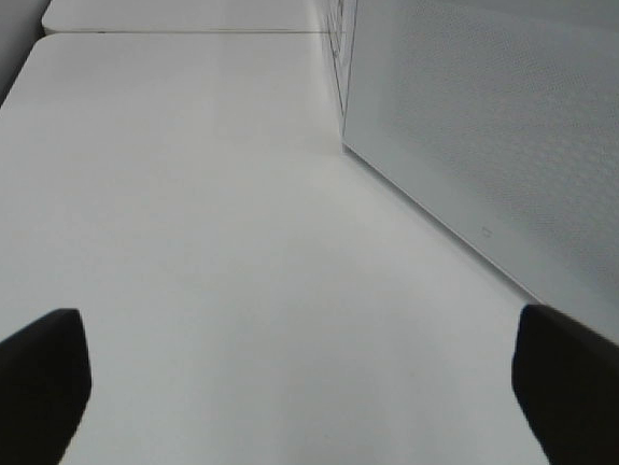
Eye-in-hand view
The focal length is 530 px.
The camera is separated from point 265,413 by 36.4 centimeters.
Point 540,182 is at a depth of 36.2 centimeters.
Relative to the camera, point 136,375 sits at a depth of 38.0 centimeters.
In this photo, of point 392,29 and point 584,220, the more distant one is point 392,29.
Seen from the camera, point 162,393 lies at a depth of 37.2 centimeters.
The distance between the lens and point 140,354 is 39.0 centimeters.
